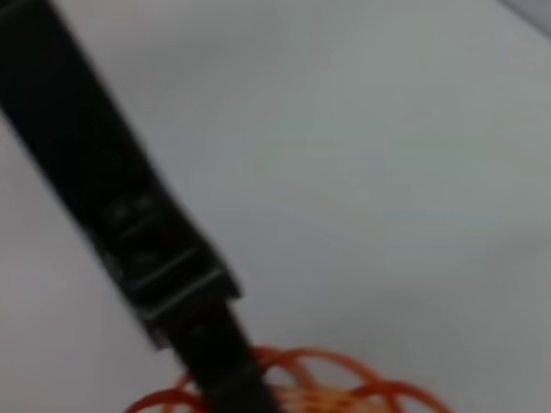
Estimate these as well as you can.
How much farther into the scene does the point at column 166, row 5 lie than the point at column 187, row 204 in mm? 108 millimeters
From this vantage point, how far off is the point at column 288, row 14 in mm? 634 millimeters
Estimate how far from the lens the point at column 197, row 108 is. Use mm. 576 millimeters
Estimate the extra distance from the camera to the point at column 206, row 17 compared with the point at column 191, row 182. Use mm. 91 millimeters
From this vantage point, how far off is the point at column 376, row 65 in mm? 601 millimeters
